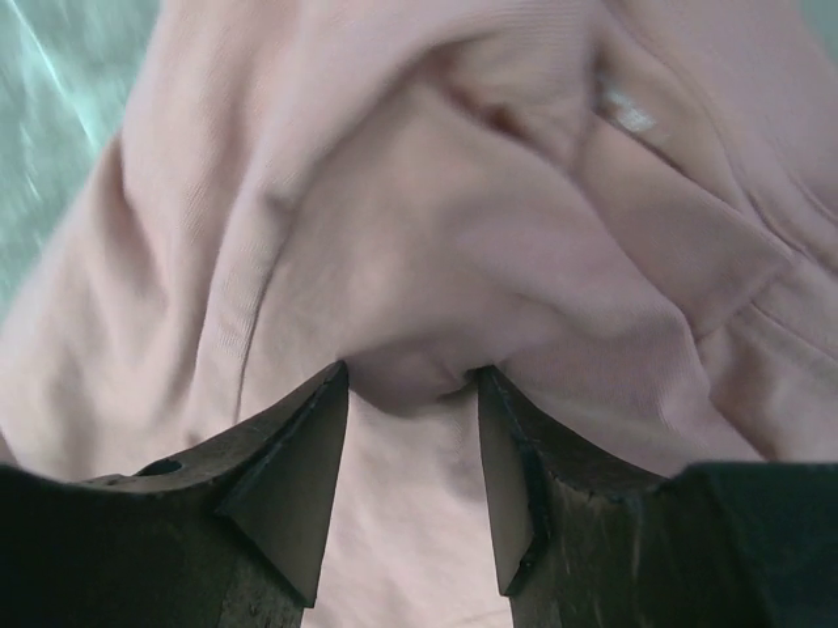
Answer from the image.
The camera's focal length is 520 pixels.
Input: Is the gripper going to be short of the cloth at pixel x=578, y=195 even after moving 9 mm in the direction it points? Reply YES or NO.
Output: YES
